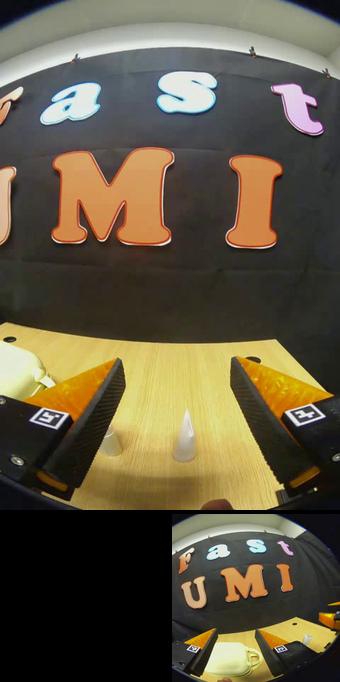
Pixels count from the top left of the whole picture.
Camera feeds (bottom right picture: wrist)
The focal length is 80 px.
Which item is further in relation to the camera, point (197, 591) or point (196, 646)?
point (197, 591)

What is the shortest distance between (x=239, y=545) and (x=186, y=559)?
609 millimetres

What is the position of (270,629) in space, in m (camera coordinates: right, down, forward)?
(0.162, 0.339, 0.670)

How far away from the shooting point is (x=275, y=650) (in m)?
0.07

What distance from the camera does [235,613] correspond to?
0.68 meters

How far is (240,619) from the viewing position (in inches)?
27.81

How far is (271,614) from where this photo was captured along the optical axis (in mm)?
741

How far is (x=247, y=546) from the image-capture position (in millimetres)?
578

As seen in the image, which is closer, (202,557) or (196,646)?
(196,646)

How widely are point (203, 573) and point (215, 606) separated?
1.249 feet

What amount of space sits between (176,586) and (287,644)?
0.99 meters

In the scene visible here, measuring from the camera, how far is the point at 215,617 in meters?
0.64

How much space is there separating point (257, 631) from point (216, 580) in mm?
620

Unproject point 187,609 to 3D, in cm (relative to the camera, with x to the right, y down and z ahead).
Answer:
(-68.9, 13.3, 52.5)

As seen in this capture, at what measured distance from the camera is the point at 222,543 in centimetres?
51.0

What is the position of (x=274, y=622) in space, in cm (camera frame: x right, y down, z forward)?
(21.9, 29.4, 76.5)

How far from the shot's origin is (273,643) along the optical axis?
0.298 ft

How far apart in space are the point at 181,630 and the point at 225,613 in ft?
2.10

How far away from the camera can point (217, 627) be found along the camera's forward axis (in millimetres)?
653

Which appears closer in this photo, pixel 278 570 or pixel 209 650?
pixel 209 650

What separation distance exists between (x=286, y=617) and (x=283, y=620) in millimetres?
47
